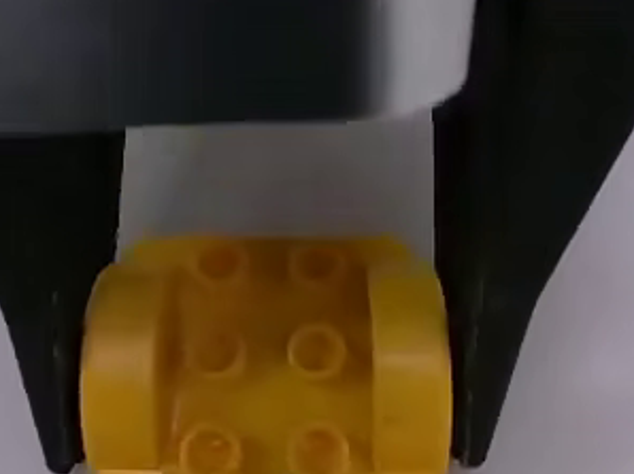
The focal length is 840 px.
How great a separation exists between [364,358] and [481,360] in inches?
0.67

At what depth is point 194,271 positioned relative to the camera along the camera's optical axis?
132mm

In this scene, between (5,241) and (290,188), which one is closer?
(5,241)

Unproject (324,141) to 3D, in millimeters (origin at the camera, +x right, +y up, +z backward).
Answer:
(1, 20, -179)

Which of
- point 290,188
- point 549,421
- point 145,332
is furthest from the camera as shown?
point 290,188

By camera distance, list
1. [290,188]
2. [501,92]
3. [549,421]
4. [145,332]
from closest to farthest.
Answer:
[501,92] < [145,332] < [549,421] < [290,188]

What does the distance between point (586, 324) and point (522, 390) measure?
0.018m

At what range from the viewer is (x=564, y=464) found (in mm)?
145

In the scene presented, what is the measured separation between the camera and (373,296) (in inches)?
4.91

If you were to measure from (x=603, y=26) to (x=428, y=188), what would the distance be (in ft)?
0.260

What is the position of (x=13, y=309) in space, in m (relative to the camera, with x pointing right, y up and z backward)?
(-0.045, -0.011, -0.120)

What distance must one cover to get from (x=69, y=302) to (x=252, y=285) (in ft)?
0.093

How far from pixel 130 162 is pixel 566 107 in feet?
0.336

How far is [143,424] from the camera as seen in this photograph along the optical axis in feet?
0.398

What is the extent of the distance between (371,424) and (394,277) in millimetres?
22

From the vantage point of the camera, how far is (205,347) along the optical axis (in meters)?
0.128

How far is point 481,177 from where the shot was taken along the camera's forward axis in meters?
0.108

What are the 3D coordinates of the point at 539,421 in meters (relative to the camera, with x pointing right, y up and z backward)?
(0.038, -0.032, -0.149)

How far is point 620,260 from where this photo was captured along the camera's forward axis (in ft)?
0.541

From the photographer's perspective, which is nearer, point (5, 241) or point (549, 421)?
point (5, 241)

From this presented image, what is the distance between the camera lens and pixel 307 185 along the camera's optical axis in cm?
17.4

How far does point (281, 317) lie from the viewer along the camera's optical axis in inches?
5.12
